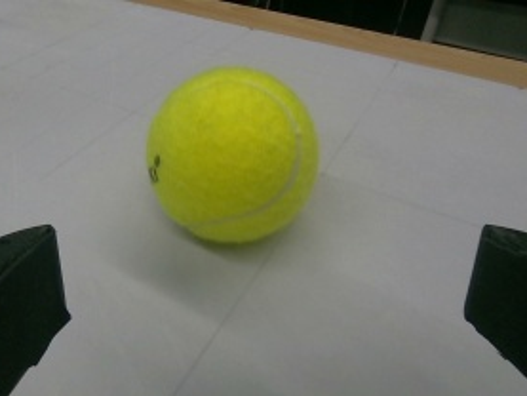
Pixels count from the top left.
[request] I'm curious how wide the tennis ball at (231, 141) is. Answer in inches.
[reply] approx. 2.4 in
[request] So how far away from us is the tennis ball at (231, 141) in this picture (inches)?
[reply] approx. 5.2 in
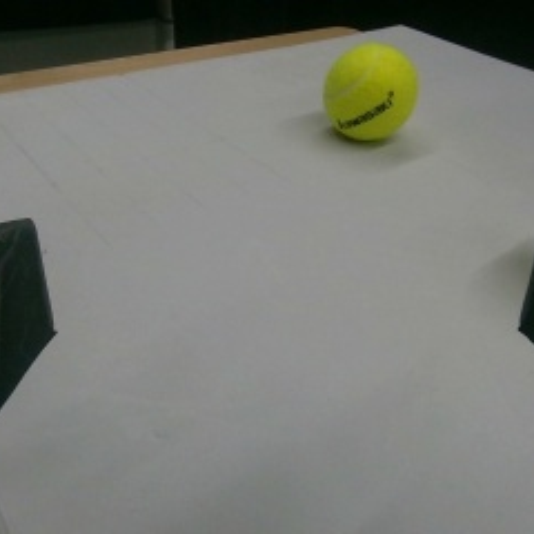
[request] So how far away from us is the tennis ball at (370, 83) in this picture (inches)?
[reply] approx. 12.6 in
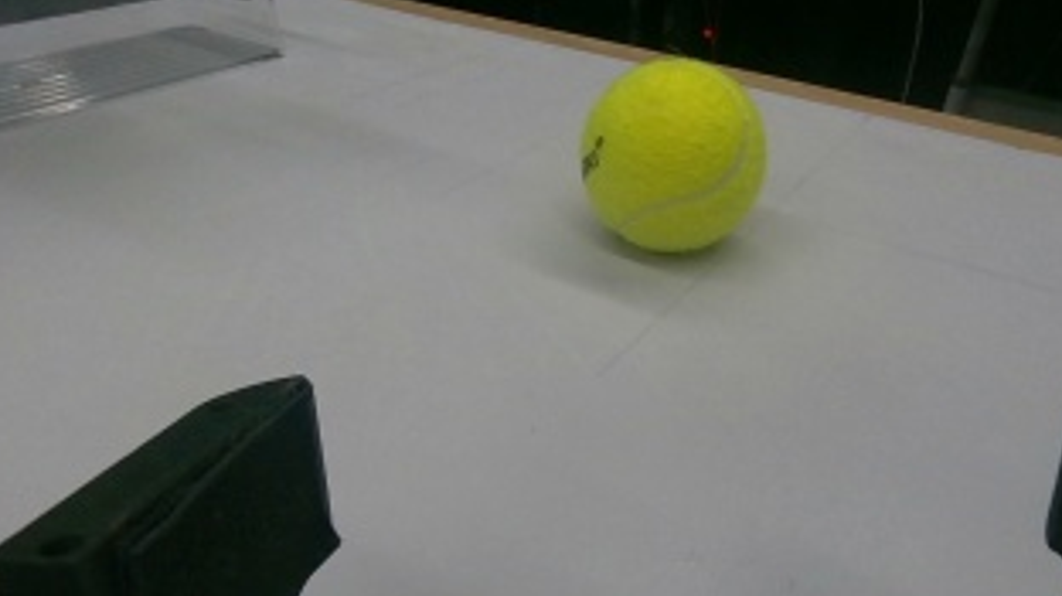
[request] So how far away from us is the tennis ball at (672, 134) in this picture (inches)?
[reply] approx. 9.2 in
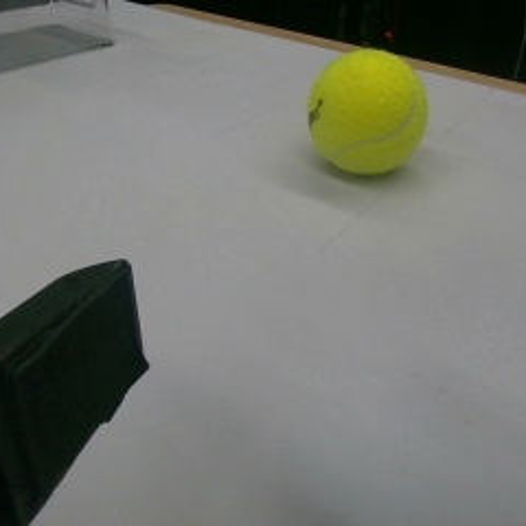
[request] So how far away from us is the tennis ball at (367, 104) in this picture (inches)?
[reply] approx. 9.1 in
